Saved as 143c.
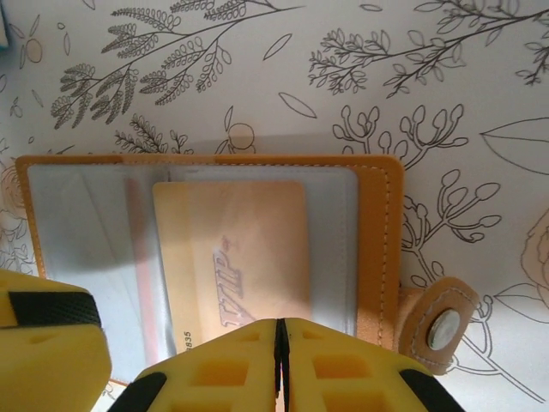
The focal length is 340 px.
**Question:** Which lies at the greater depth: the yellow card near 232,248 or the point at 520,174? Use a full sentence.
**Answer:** Of the yellow card near 232,248 and the point at 520,174, the camera is farther from the yellow card near 232,248.

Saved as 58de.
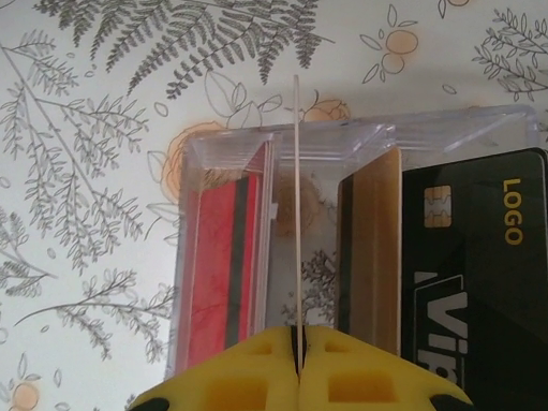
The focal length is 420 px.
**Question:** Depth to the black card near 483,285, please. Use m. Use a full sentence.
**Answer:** The black card near 483,285 sits 0.095m from the camera.

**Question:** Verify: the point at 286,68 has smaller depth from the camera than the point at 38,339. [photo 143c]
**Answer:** no

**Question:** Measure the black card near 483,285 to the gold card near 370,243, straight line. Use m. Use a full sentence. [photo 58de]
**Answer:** The direct distance between the black card near 483,285 and the gold card near 370,243 works out to 0.030m.

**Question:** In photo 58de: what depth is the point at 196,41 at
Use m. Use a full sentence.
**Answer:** The point at 196,41 is at a depth of 0.195m.

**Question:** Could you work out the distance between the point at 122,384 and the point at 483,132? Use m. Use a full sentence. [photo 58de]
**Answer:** The point at 122,384 and the point at 483,132 sit about 0.179m from each other.

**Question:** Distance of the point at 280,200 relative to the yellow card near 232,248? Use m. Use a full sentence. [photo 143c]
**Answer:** Taking depth into account, the yellow card near 232,248 and the point at 280,200 are 0.024m apart.

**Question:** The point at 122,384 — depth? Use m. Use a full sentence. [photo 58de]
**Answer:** From where the picture was taken, the point at 122,384 is about 0.181m away.

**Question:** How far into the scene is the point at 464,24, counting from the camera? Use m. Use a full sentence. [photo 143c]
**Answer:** From the lens, the point at 464,24 is about 0.084m away.

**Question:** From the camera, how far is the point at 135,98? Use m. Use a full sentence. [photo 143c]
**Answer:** The depth of the point at 135,98 is 0.123m.

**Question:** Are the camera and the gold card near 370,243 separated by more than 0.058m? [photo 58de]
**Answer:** yes

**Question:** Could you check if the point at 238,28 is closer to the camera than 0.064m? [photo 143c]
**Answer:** no

